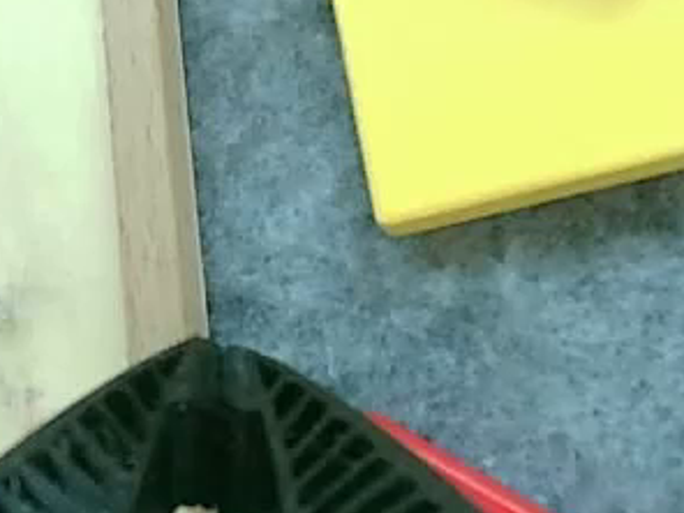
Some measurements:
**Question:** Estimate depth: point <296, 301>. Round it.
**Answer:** That's 15 cm.

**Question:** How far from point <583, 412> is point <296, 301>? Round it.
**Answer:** approx 4 cm

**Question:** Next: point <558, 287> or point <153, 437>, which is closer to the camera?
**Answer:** I'd say point <153, 437>.

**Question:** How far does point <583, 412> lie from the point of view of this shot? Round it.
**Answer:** Close to 14 cm.

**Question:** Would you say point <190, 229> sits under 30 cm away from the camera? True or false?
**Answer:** True

